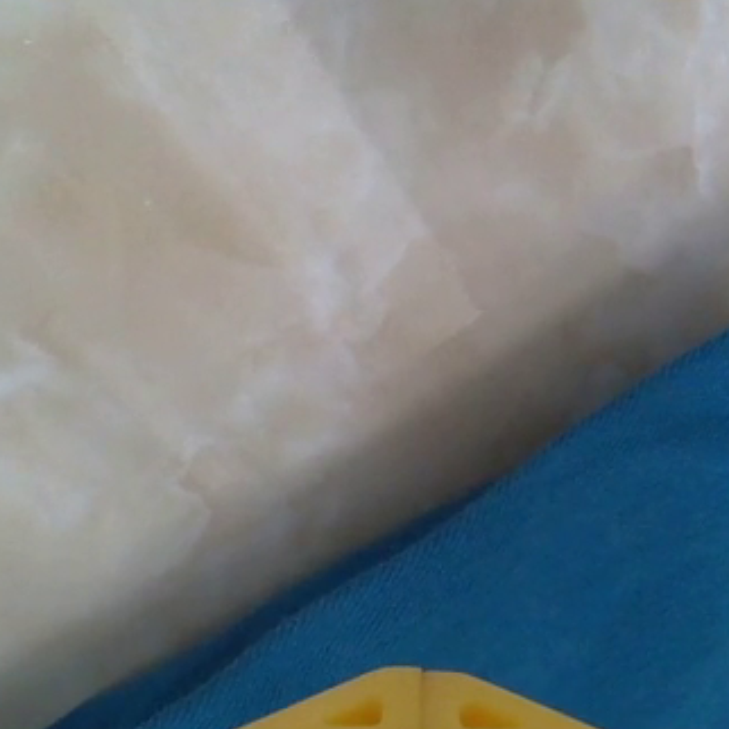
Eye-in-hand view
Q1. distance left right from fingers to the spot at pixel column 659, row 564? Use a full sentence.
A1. The lateral offset of the spot at pixel column 659, row 564 from the gripper fingertips is 5.7 centimetres right.

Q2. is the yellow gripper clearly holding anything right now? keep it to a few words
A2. can't tell, its tips are over blue cloth

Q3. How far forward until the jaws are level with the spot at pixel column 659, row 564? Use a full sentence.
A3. To be level with the spot at pixel column 659, row 564, the gripper must still advance 10.7 centimetres.

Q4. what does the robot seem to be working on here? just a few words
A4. handling some blue fabric

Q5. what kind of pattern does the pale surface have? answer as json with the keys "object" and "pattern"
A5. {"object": "pale surface", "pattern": "marbled"}

